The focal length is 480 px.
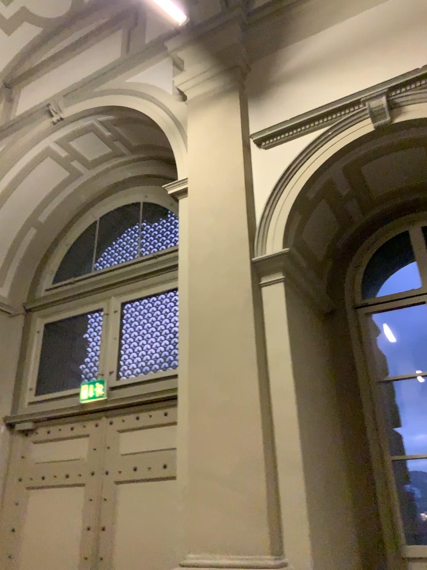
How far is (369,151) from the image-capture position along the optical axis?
12.1 ft

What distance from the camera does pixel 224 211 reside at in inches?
148

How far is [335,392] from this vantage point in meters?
3.75

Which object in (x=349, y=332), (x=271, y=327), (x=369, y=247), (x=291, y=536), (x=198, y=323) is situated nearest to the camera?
(x=291, y=536)

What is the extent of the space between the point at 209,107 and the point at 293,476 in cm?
318

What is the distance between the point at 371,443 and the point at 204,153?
2761mm

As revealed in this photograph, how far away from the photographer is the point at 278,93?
416 centimetres

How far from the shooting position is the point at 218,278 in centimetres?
354

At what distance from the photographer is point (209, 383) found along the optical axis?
10.6 ft

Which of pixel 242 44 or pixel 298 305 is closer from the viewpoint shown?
pixel 298 305

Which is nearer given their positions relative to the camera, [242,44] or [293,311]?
[293,311]

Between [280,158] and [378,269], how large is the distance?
1521 millimetres

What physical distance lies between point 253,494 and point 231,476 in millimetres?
183

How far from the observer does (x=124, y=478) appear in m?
4.82

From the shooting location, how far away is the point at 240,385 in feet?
10.2

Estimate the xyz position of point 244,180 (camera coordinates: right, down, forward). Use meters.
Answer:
(0.26, -0.81, 3.88)

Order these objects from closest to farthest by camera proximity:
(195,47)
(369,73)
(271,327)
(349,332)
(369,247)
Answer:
1. (271,327)
2. (369,73)
3. (349,332)
4. (369,247)
5. (195,47)

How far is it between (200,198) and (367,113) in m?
1.44

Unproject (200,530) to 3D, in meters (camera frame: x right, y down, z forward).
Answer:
(-0.08, 1.52, 2.89)

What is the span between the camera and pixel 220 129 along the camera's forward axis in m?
4.15

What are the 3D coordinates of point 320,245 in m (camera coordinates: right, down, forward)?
(0.94, -0.30, 4.14)

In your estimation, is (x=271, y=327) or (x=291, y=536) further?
(x=271, y=327)

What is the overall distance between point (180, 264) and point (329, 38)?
93.1 inches
